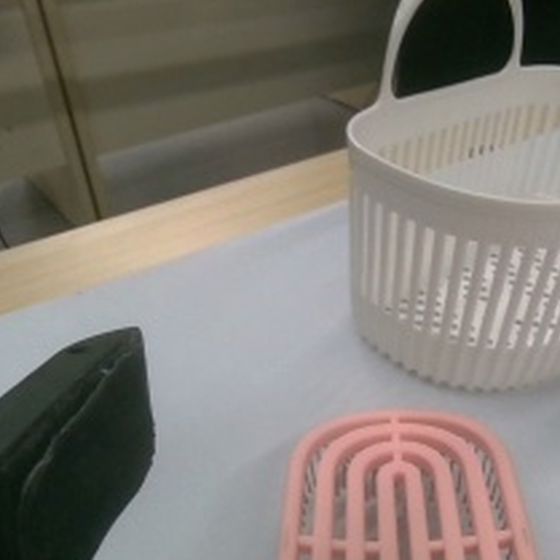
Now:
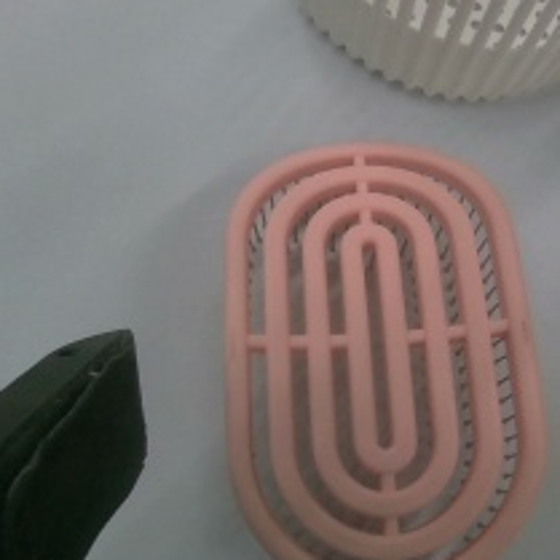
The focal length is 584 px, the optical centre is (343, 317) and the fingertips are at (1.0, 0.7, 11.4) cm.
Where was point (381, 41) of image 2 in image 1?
[413, 347]
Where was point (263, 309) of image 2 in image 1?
[313, 520]
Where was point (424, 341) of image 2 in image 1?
[443, 548]
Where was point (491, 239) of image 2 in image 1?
[496, 471]
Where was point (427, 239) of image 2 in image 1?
[445, 473]
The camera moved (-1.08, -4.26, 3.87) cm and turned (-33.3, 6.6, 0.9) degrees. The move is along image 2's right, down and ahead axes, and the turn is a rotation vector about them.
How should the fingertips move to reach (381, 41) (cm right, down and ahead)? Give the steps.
Same point in image 1: (413, 347)
Lens distortion: small
With the camera's turn undone = (413, 347) rotated by (33.3, -6.6, -0.9) degrees = (346, -25)
Parallax in y = -25 − 41 = -66 px
Pixels from centre = -25 − 317 = -342 px
Depth = (focal length × move down − pixels from centre × move ahead) ÷ parallax = (584 × (-4.26) − (-342) × 3.87) ÷ (-66) = (-2487.84 − (-1323.54)) ÷ (-66) = -1164.3 ÷ (-66) = 17.6 cm
Right of the camera = (x − centre x) × depth ÷ focal length = (381 − 343) × 17.6 ÷ 584 = 1.1 cm
Down from the camera = (y − centre y) × depth ÷ focal length = (41 − 317) × 17.6 ÷ 584 = -8.3 cm
From the fingertips = (right, down, depth) − fingertips = (1.1, -8.3, 17.6) − (1.0, 0.7, 11.4) = (0.1, -9.0, 6.2) cm
If I closed now, would that point be between the fingertips? no
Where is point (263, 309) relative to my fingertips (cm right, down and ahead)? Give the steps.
Same point in image 1: (313, 520)
Lens distortion: small
With the camera's turn undone = (313, 520) rotated by (33.3, -6.6, -0.9) degrees = (245, 171)
Parallax in y = 171 − 309 = -138 px
Pixels from centre = 171 − 317 = -146 px
Depth = (focal length × move down − pixels from centre × move ahead) ÷ parallax = (584 × (-4.26) − (-146) × 3.87) ÷ (-138) = (-2487.84 − (-565.02)) ÷ (-138) = -1922.82 ÷ (-138) = 13.9 cm
Right of the camera = (x − centre x) × depth ÷ focal length = (263 − 343) × 13.9 ÷ 584 = -1.9 cm
Down from the camera = (y − centre y) × depth ÷ focal length = (309 − 317) × 13.9 ÷ 584 = -0.2 cm
From the fingertips = (right, down, depth) − fingertips = (-1.9, -0.2, 13.9) − (1.0, 0.7, 11.4) = (-2.9, -0.9, 2.5) cm
If I closed now, would that point be between the fingertips? no
